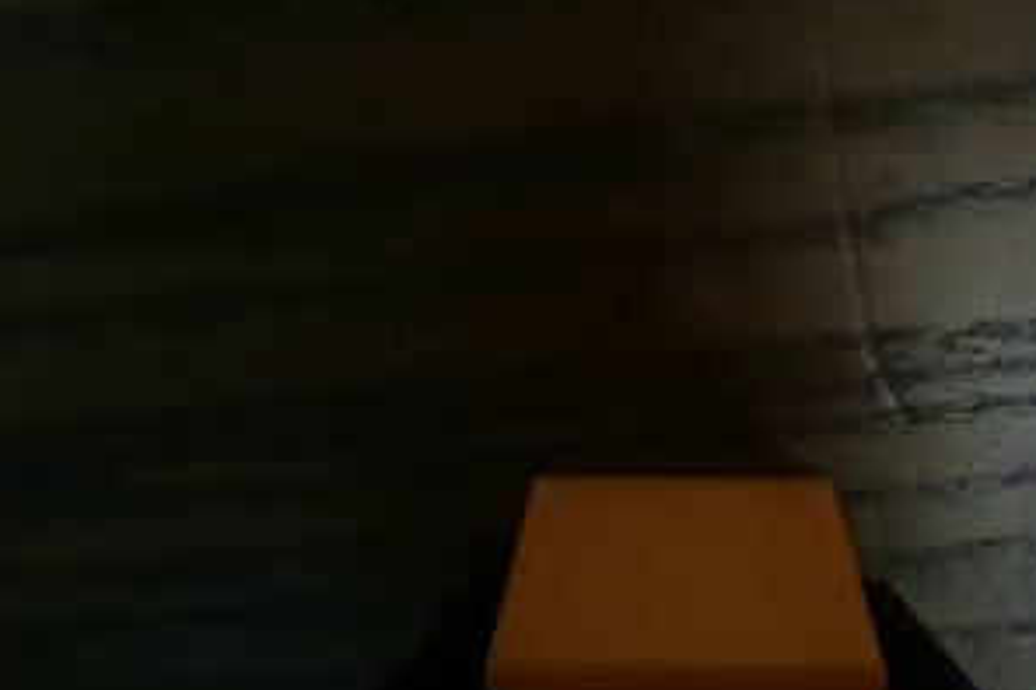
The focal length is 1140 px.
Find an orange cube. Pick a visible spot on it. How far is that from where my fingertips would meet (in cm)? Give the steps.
Where the fingertips would meet: at (671, 647), depth ≈ 9.6 cm
Orange cube: at (687, 677), depth ≈ 7.5 cm
Forward = object depth - fingertip depth = 7.5 - 9.6 = -2.1 cm
Right of the fingertips ≈ 0.1 cm
Down from the fingertips ≈ -0.6 cm
Total distance = sqrt(forward^2 + right^2 + down^2) = sqrt((-2.1)^2 + 0.1^2 + (-0.6)^2) = 2.2 cm
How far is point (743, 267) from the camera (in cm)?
9.3
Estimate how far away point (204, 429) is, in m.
0.095
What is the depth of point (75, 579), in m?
0.097
